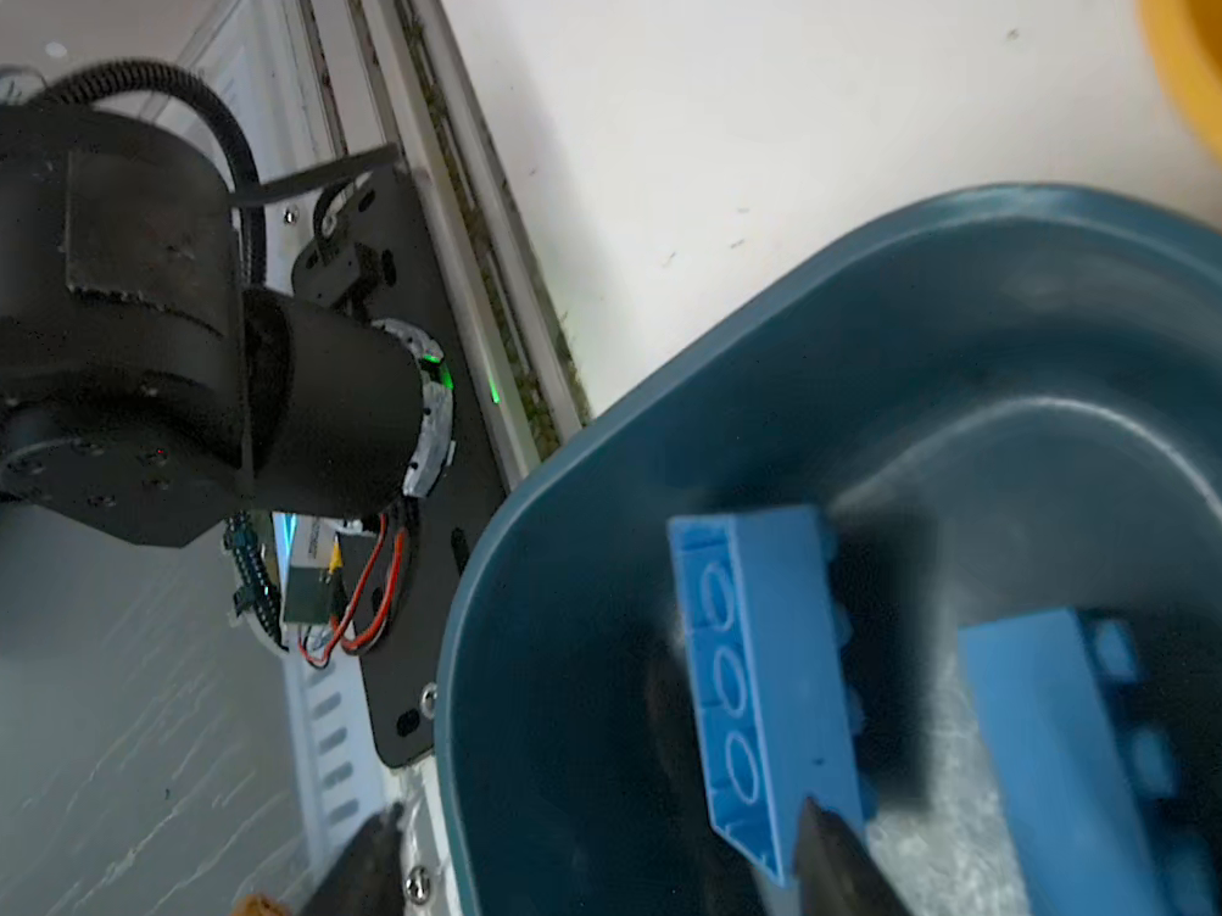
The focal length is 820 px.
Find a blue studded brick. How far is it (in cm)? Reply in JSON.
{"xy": [768, 677], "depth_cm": 15.9}
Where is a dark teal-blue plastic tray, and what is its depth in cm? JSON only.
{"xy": [702, 376], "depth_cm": 15.2}
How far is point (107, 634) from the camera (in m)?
0.394
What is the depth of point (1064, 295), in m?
0.140
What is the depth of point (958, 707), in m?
0.170
